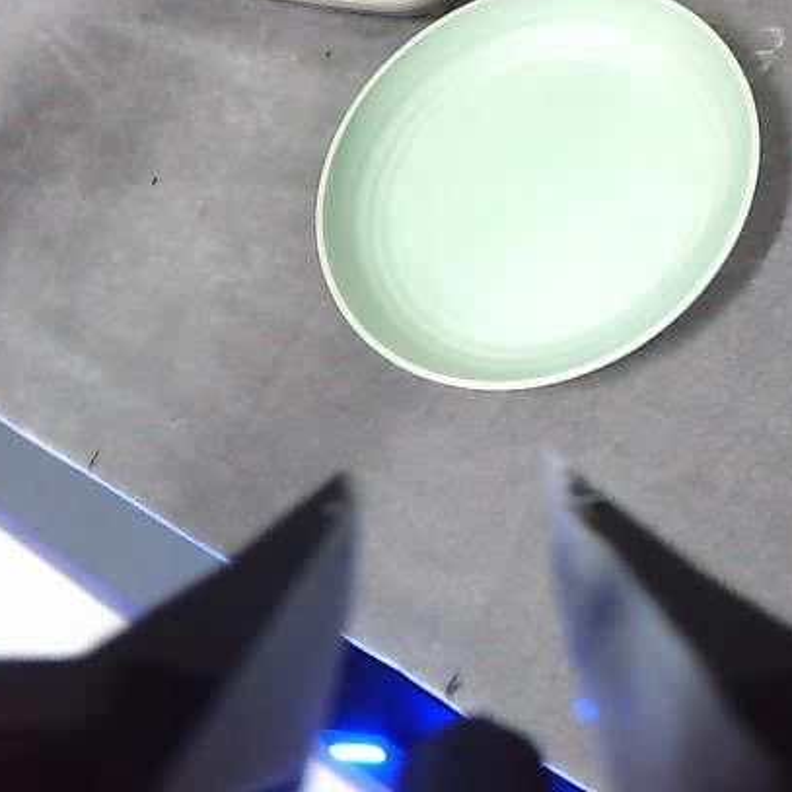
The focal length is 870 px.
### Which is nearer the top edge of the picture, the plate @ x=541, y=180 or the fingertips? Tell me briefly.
The plate @ x=541, y=180 is nearer the top of the picture than the fingertips.

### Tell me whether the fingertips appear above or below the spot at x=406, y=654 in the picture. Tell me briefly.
The fingertips appear above the spot at x=406, y=654 in the picture.

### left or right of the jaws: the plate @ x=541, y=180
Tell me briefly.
The plate? right.

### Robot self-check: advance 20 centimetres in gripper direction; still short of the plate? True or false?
True.

